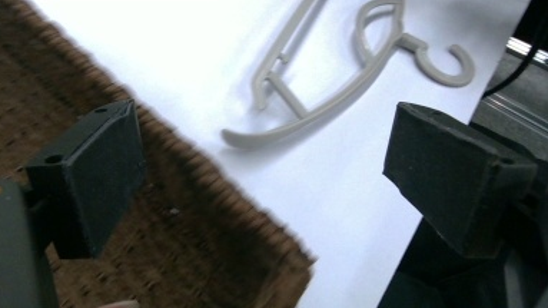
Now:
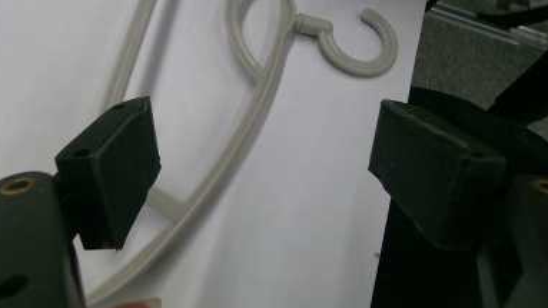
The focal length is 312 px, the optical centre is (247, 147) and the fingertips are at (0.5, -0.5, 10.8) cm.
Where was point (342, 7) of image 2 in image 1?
[437, 40]
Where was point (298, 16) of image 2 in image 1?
[404, 34]
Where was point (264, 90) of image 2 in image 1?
[370, 72]
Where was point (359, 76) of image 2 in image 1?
[440, 83]
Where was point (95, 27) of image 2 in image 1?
[266, 9]
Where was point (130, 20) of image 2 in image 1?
[290, 11]
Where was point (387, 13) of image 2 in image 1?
[470, 50]
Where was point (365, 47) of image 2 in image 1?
[449, 67]
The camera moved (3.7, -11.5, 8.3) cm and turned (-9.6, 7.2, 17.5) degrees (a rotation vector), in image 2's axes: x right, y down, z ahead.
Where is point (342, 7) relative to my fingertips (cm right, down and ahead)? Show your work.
Match in image 1: (437, 40)
Lens distortion: small
Without the rotation = (437, 40) rotated by (9.6, -7.2, -17.5) degrees = (352, -63)
Shift in y = -63 − 7 = -70 px
Pixels from centre = -63 − 147 = -210 px
Depth = (focal length × move down − pixels from centre × move ahead) / shift = (312 × (-11.5) − (-210) × 8.3) / (-70) = (-3588 − (-1743)) / (-70) = -1845 / (-70) = 26.4 cm
Right of the camera = (x − centre x) × depth / focal length = (342 − 247) × 26.4 / 312 = 8.0 cm
Down from the camera = (y − centre y) × depth / focal length = (7 − 147) × 26.4 / 312 = -11.8 cm
From the fingertips = (right, down, depth) − fingertips = (8.0, -11.8, 26.4) − (0.5, -0.5, 10.8) = (7.5, -11.3, 15.6) cm
Between the fingers? no
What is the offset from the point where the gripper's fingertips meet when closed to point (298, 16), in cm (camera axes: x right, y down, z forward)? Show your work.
Match in image 1: (404, 34)
Lens distortion: small
Without the rotation = (404, 34) rotated by (9.6, -7.2, -17.5) degrees = (320, -61)
Shift in y = -61 − 16 = -77 px
Pixels from centre = -61 − 147 = -208 px
Depth = (focal length × move down − pixels from centre × move ahead) / shift = (312 × (-11.5) − (-208) × 8.3) / (-77) = (-3588 − (-1726.4)) / (-77) = -1861.6 / (-77) = 24.2 cm
Right of the camera = (x − centre x) × depth / focal length = (298 − 247) × 24.2 / 312 = 4.0 cm
Down from the camera = (y − centre y) × depth / focal length = (16 − 147) × 24.2 / 312 = -10.2 cm
From the fingertips = (right, down, depth) − fingertips = (4.0, -10.2, 24.2) − (0.5, -0.5, 10.8) = (3.5, -9.7, 13.4) cm
Between the fingers? no
